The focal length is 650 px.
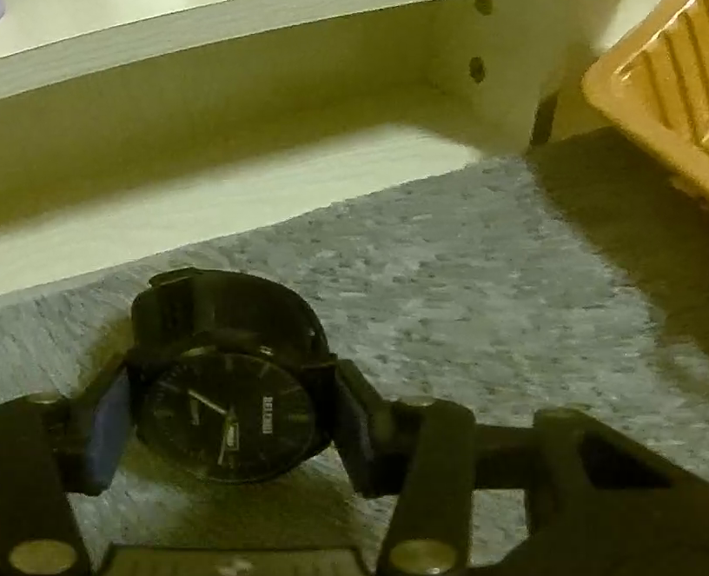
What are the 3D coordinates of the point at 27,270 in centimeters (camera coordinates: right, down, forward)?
(-12.7, -0.5, 23.2)

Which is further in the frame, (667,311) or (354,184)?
(354,184)

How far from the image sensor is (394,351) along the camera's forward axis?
0.20 meters

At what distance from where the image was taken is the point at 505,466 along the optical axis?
0.10 metres

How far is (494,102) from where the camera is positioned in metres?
0.29

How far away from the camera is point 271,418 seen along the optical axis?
135 mm

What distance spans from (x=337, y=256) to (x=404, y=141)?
91 mm

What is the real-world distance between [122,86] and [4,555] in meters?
0.25

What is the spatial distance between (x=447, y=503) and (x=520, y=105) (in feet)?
0.78

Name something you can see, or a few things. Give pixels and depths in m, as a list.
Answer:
- black wristwatch (226, 403): 0.133 m
- orange ribbed tray (686, 56): 0.241 m
- grey fuzzy mat (469, 290): 0.220 m

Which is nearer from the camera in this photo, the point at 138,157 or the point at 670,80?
the point at 670,80

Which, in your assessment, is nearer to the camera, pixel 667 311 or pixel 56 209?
pixel 667 311

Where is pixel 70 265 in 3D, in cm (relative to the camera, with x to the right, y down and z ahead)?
(-10.9, -0.8, 23.5)

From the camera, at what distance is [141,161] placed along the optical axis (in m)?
0.28

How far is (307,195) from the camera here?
10.40 inches

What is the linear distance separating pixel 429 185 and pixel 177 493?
6.05 inches

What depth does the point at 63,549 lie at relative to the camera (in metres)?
0.06

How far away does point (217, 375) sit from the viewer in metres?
0.13
